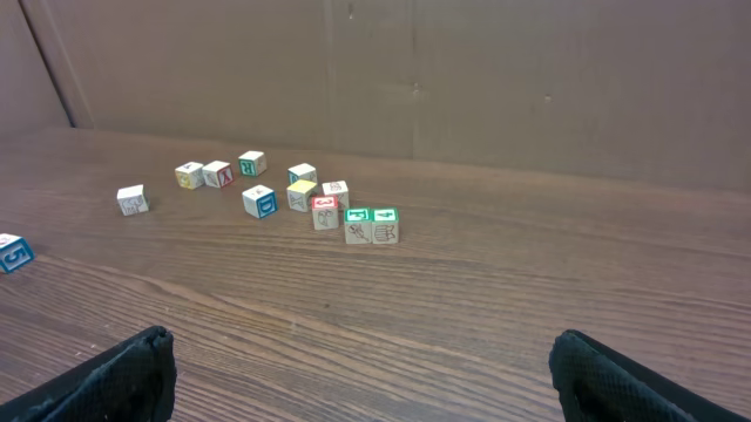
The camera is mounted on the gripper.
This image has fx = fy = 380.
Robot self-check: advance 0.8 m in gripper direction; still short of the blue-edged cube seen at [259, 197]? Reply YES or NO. NO
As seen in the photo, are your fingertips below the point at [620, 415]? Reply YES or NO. NO
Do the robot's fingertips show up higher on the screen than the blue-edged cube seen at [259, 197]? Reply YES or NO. NO
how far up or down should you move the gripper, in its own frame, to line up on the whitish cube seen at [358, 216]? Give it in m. down 0.114 m
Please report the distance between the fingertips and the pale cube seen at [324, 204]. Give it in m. approx. 0.369 m
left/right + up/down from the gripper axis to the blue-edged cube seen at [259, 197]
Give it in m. left 0.145 m; down 0.116 m
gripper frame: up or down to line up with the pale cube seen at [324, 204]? down
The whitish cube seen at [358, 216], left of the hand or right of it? left
